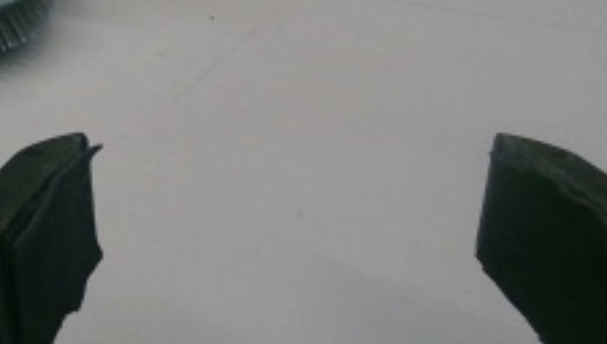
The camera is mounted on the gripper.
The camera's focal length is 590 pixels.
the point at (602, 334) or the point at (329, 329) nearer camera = The point at (602, 334)
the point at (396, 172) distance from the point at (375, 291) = 54mm
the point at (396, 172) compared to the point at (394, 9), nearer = The point at (396, 172)
